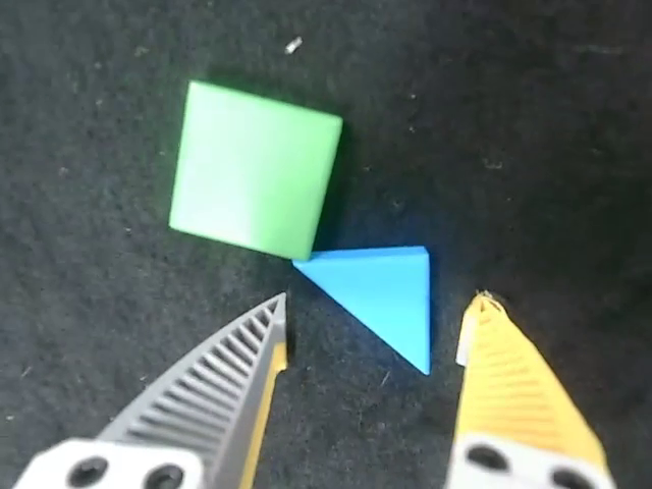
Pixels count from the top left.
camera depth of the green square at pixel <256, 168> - 105 millimeters
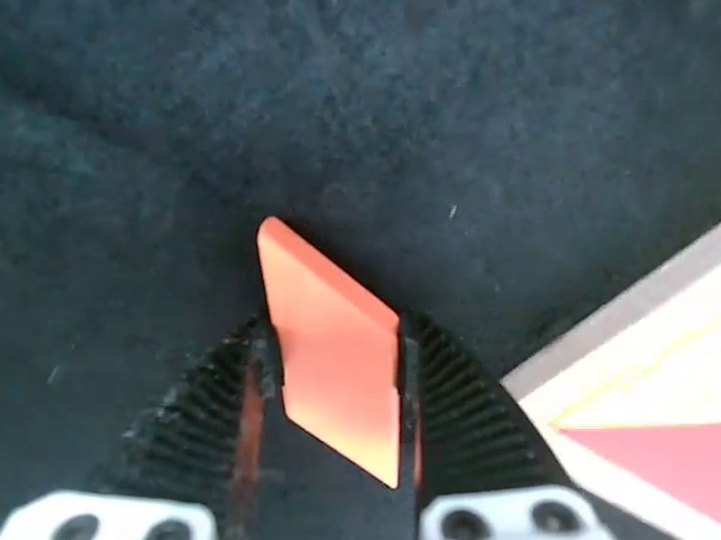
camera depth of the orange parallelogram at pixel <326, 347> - 116 millimeters
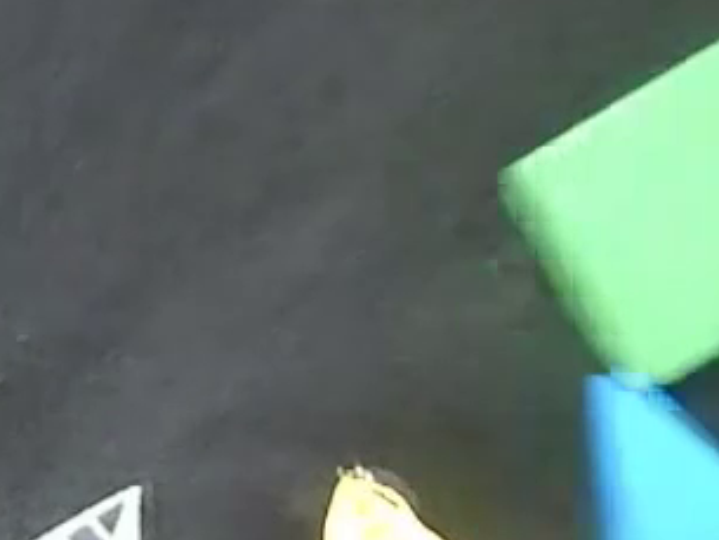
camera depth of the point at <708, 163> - 154 millimeters
